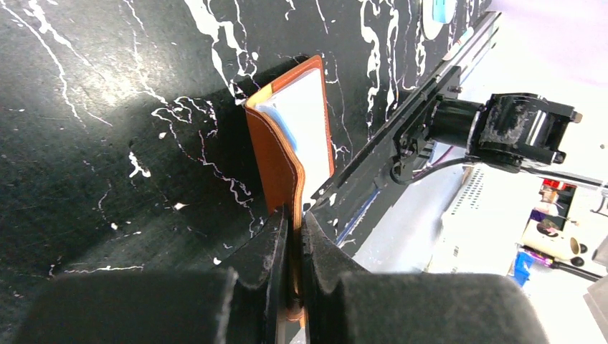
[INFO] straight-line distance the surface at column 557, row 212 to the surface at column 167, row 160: 350.9 cm
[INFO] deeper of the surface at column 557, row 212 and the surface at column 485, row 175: the surface at column 557, row 212
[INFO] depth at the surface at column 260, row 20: 17.9 cm
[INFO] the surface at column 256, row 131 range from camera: 15.5 cm
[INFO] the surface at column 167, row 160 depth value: 16.2 cm
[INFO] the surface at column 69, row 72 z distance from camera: 12.0 cm
